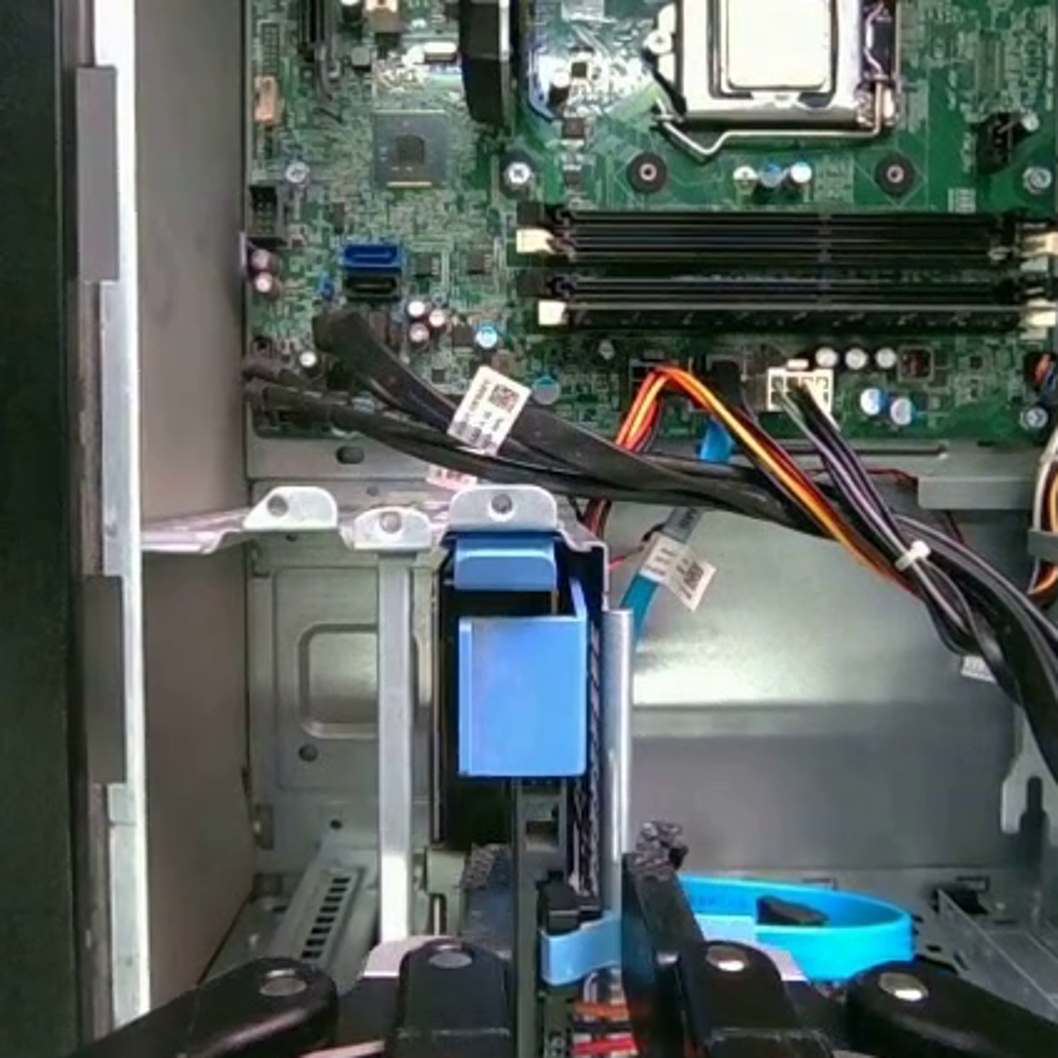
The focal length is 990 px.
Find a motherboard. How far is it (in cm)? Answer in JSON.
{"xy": [592, 140], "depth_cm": 29.6}
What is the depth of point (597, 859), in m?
0.17
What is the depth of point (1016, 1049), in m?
0.09
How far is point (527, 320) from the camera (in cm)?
29.6
